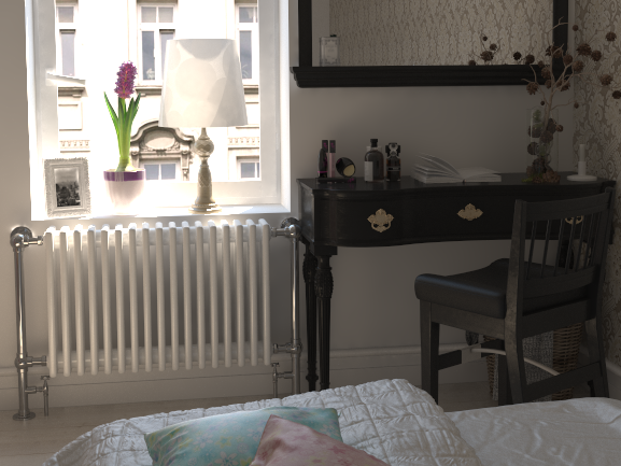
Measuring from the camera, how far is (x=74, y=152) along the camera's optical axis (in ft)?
12.0

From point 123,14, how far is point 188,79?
1.50 feet

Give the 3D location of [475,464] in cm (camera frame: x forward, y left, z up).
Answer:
(170, -29, -40)

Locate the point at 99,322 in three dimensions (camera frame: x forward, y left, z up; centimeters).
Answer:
(353, 78, -33)

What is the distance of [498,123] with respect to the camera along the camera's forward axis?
367cm

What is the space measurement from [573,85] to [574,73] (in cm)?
7

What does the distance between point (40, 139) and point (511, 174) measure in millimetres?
1822

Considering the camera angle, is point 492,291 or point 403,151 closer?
point 492,291

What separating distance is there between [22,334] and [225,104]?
3.57 ft

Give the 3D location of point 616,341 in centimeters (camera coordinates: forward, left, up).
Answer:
(349, -110, -39)

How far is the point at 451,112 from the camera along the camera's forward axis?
3636mm

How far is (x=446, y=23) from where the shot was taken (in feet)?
11.7

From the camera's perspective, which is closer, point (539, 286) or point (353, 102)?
point (539, 286)

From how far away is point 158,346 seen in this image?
3.42 m

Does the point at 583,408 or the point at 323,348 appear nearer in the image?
the point at 583,408

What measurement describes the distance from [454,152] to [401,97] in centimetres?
30

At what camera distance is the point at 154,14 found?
363 centimetres

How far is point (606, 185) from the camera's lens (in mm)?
3414

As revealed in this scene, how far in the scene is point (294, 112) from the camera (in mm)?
3532

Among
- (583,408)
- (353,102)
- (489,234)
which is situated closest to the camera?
(583,408)

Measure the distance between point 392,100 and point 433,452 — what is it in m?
2.06

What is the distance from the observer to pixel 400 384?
207cm

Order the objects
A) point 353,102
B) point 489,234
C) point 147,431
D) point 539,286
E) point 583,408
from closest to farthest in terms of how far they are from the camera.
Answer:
point 147,431, point 583,408, point 539,286, point 489,234, point 353,102
